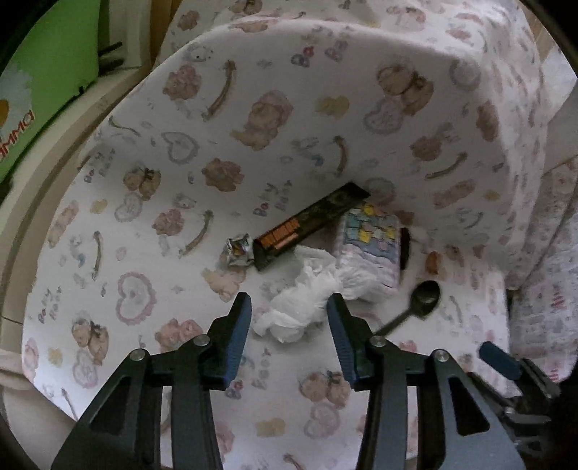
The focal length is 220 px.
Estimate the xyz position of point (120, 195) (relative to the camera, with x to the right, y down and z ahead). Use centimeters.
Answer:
(-14.0, -3.8, 14.5)

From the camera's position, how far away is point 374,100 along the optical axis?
105mm

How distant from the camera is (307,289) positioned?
4.88 inches

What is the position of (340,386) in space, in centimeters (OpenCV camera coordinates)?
(3.6, 10.0, 12.7)

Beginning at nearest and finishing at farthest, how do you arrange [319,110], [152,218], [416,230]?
[319,110] < [152,218] < [416,230]

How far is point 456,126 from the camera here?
10.1 centimetres

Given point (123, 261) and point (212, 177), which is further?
point (212, 177)

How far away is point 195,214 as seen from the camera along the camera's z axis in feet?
0.515

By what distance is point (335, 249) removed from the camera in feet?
0.472

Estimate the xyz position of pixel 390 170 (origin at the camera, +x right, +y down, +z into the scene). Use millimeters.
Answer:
(79, -55, 152)

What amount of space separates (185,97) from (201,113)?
15 millimetres

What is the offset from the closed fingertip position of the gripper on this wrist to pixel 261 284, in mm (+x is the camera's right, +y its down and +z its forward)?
(-17, -5, 17)

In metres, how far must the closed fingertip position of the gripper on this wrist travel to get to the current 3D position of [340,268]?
0.038

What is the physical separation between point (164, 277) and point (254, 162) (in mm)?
105

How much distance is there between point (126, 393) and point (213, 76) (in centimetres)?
15.4

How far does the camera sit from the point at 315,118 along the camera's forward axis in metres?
0.122

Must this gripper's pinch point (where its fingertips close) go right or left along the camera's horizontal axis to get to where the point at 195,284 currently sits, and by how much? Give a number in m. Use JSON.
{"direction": "left", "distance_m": 0.060}

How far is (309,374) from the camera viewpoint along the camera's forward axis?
127 mm

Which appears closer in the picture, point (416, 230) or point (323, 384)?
point (323, 384)

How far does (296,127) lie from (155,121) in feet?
0.317

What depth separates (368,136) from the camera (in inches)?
5.11

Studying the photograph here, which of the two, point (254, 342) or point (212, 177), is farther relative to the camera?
point (212, 177)

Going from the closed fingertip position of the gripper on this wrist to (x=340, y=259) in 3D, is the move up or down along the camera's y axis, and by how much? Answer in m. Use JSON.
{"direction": "up", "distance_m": 0.023}

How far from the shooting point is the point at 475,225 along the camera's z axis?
179mm

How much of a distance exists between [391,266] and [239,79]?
0.508ft

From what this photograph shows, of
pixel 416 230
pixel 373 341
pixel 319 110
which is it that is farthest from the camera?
pixel 416 230

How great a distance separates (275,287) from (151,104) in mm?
151
